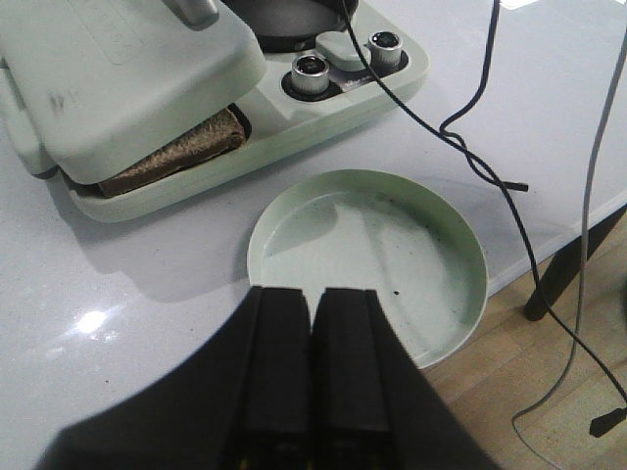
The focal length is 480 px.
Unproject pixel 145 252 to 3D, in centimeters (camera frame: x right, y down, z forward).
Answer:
(-13.5, 3.1, 38.6)

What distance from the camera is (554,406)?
3.611ft

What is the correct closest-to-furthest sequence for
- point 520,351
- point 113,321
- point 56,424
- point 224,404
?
1. point 224,404
2. point 56,424
3. point 113,321
4. point 520,351

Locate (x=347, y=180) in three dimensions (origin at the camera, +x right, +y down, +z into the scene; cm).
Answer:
(2.9, -2.9, 42.4)

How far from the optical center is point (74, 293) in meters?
0.36

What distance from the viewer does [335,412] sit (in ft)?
0.24

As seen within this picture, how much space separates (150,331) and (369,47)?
31.1 centimetres

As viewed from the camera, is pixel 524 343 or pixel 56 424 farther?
pixel 524 343

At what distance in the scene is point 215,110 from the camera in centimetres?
34.5

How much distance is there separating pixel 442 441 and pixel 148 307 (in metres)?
0.32

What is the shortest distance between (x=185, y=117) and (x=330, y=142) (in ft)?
0.57

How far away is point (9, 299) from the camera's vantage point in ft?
1.17

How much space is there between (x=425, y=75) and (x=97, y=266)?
334 millimetres

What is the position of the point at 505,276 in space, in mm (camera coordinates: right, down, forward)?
(153, 51, 388)

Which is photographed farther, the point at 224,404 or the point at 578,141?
the point at 578,141

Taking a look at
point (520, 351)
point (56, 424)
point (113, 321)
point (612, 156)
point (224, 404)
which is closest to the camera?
point (224, 404)

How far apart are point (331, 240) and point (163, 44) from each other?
0.19 metres

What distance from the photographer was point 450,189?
0.44 m

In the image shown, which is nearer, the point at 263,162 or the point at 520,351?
the point at 263,162

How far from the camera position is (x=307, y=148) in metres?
0.46

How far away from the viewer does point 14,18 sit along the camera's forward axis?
40.1cm

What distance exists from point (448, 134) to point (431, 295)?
0.624 ft

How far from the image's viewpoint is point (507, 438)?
105.1 centimetres
